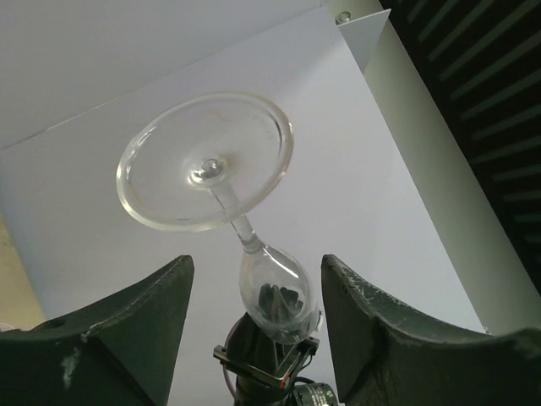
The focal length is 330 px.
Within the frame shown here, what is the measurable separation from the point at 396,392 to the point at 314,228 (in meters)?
0.736

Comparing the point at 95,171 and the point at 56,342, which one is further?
the point at 95,171

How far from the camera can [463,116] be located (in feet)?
6.734

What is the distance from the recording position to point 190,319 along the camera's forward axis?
29.53 inches

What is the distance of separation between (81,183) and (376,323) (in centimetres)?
85.8

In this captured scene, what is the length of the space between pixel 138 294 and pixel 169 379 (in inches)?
1.51

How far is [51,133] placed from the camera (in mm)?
792

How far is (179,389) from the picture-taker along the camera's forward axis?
733 mm

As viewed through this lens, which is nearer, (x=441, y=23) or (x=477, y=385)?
(x=477, y=385)

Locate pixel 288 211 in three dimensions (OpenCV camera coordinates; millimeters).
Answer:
(33, 14, 795)

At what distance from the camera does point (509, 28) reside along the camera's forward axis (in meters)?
1.615

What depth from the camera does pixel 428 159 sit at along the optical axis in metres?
2.092

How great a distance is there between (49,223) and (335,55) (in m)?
0.806

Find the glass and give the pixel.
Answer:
[207,165]

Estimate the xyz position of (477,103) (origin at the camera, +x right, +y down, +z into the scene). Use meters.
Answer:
(1.204, -0.609, 1.935)

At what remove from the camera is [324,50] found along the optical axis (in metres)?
0.835

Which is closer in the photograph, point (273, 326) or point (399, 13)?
point (273, 326)

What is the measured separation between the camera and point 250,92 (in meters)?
0.823
